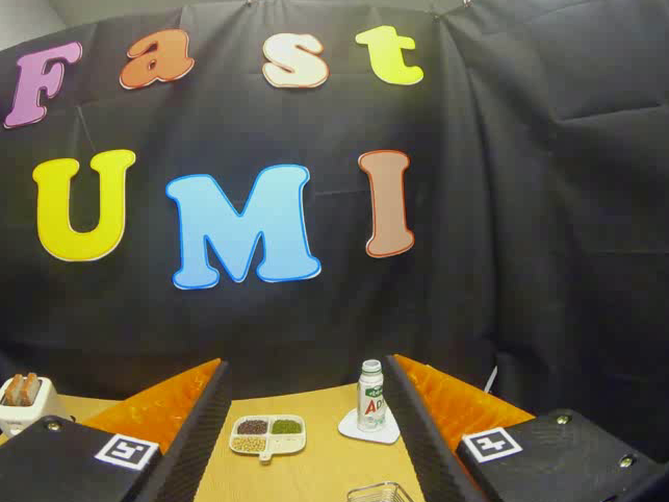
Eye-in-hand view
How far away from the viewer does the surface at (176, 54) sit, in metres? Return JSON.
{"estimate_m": 0.432}
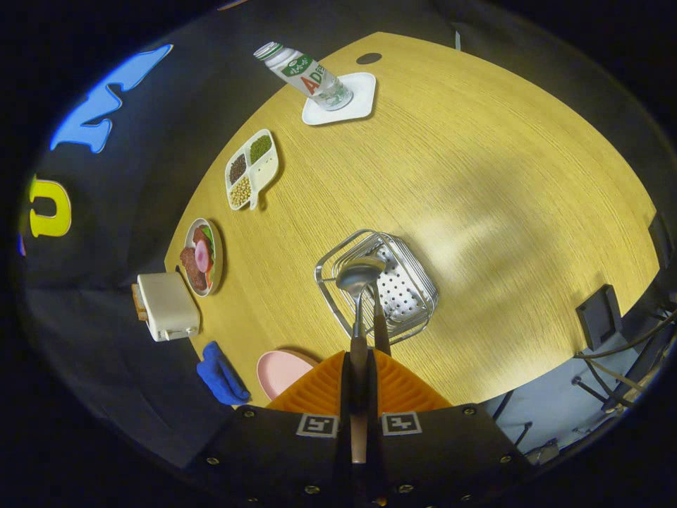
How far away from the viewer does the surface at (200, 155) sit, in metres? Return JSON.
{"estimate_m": 0.527}
